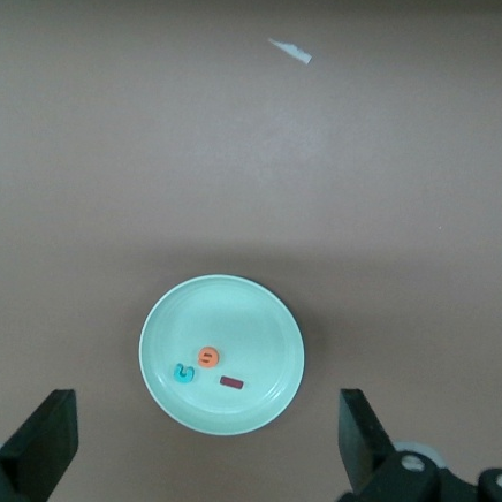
Q: How far away from the fingertips is the green plate at <268, 318>? Measure in centimetres. A rough figure will do.
A: About 38 cm.
